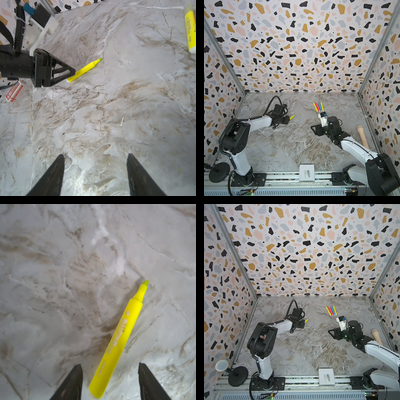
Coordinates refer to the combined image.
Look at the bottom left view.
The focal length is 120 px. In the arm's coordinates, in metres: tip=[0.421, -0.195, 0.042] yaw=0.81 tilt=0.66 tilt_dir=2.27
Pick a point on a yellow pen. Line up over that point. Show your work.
Yellow pen: at (120, 335)
Spot straight below the gripper: (109, 366)
Error right in the image ≈ 0.011 m
Error up in the image ≈ 0.026 m
Image right, in the arm's axes = (cos(yaw), sin(yaw)) = (cos(0.81), sin(0.81)) = (0.689, 0.724)
Image up, in the arm's axes = (-sin(yaw), cos(yaw)) = (-0.724, 0.689)
Move = error right · image right + error up · image up = 0.011 · (0.689, 0.724) + 0.026 · (-0.724, 0.689) = (-0.011, 0.026) m
Goal = tip + move = (0.421, -0.195) + (-0.011, 0.026) = (0.410, -0.169) m
Length of the move = √((-0.011)² + 0.026²) = 0.028 m
Lined up before moving (within 0.02 m)? 0.028 ≥ 0.02, so no
